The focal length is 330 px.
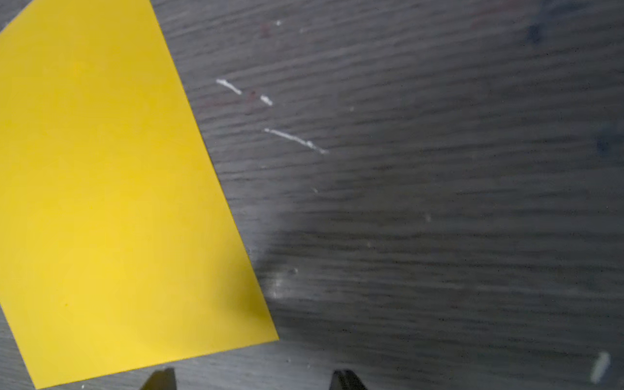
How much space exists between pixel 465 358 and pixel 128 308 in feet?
0.410

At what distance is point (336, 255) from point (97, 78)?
0.106 meters

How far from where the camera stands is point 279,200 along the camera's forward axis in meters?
0.106

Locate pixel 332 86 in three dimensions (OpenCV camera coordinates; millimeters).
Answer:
(5, -29, 97)

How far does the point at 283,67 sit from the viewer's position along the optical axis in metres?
0.098

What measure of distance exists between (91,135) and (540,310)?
0.511 feet

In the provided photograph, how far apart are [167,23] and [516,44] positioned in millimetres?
99

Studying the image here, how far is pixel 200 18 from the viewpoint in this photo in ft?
0.329

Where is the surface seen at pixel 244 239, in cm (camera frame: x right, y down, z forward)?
(-2.4, 1.4, 11.1)

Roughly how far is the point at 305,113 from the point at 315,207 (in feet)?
0.089

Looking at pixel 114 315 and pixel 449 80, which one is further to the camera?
pixel 114 315

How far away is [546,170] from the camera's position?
0.299ft

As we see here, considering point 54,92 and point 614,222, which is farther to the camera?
point 54,92

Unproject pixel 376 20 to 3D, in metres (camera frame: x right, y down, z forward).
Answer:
(0.016, -0.044, 0.092)

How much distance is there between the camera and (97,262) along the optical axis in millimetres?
127

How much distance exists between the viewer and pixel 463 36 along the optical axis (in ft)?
0.292

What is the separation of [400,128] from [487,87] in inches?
0.84

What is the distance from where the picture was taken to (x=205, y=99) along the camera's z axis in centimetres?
10.5

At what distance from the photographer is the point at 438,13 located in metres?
0.089

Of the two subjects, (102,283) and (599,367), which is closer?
(599,367)

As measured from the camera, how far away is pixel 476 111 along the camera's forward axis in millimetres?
91
